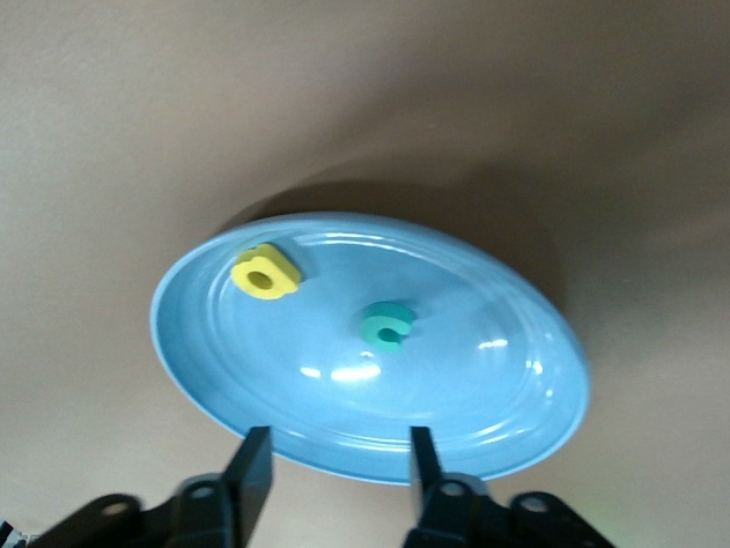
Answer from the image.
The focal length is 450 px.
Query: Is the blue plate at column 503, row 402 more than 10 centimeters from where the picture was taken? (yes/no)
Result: yes
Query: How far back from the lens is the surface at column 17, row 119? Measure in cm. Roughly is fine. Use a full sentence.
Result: The camera is separated from the surface at column 17, row 119 by 17 centimeters.
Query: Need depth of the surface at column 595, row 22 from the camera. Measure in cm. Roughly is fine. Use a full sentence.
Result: From the viewpoint of this photo, the surface at column 595, row 22 is 12 centimeters away.
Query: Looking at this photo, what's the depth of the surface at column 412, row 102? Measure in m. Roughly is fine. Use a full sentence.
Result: The distance from the camera to the surface at column 412, row 102 is 0.14 meters.
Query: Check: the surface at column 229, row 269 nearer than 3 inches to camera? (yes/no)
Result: no
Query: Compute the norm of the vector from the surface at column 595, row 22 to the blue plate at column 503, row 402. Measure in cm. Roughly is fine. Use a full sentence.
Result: The direct distance between the surface at column 595, row 22 and the blue plate at column 503, row 402 works out to 17 centimeters.
